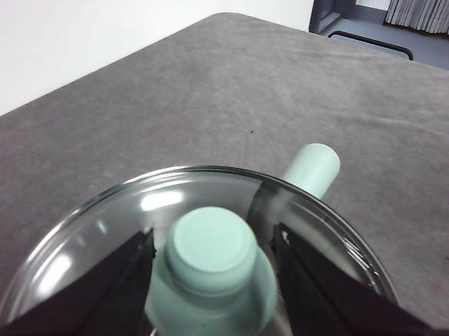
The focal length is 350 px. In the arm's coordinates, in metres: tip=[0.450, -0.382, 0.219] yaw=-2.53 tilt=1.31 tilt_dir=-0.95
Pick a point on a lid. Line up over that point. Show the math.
Lid: at (153, 199)
Where the gripper would land: (217, 235)
Error right in the picture ≈ -0.035 m
Error up in the picture ≈ 0.055 m
Picture right, in the arm's axes = (cos(yaw), sin(yaw)) = (cos(-2.53), sin(-2.53)) = (-0.819, -0.574)
Picture up, in the arm's axes = (-sin(yaw), cos(yaw)) = (0.574, -0.819)
Move = error right × picture right + error up × picture up = -0.035 × (-0.819, -0.574) + 0.055 × (0.574, -0.819) = (0.060, -0.025) m
Goal = tip + move = (0.450, -0.382) + (0.060, -0.025) = (0.510, -0.407) m
Length of the move = √(0.060² + (-0.025)²) = 0.065 m
Lined up already (within 0.02 m)? 0.065 ≥ 0.02, so no
